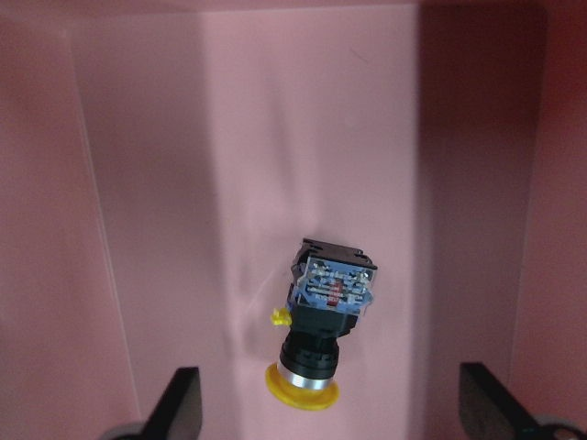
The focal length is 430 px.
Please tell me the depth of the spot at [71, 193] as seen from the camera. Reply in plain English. The spot at [71, 193] appears at a camera distance of 18.1 cm.
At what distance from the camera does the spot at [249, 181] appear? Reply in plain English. The spot at [249, 181] appears at a camera distance of 20.6 cm.
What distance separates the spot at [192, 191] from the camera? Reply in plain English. In camera coordinates, the spot at [192, 191] has a depth of 20.4 cm.
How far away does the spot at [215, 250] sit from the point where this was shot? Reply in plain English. In this image, the depth of the spot at [215, 250] is roughly 21.4 cm.
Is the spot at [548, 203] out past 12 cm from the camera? yes
